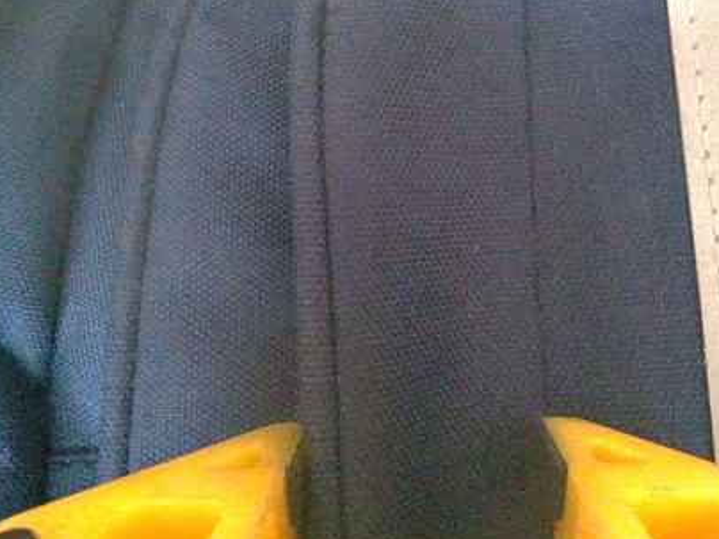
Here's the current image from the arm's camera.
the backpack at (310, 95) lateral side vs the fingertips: left
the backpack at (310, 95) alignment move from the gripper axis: left by 1.6 centimeters, up by 4.3 centimeters
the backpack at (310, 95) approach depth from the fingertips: 2.3 centimeters
